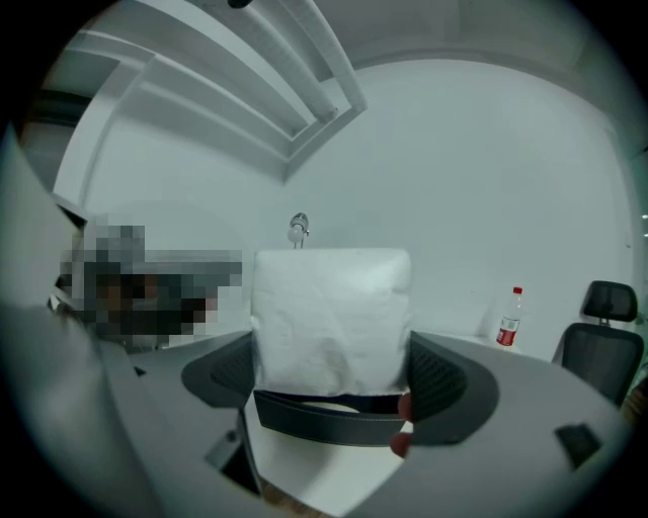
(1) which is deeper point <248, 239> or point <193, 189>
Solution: point <248, 239>
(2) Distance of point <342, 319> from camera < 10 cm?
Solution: yes
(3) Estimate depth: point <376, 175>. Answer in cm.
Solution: 63.4 cm
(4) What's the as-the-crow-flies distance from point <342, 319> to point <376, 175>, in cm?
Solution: 72.9 cm
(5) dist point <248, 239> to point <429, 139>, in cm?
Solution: 101.4 cm
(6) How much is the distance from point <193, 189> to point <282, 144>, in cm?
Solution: 65.8 cm
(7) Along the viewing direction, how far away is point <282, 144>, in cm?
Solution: 86.2 cm
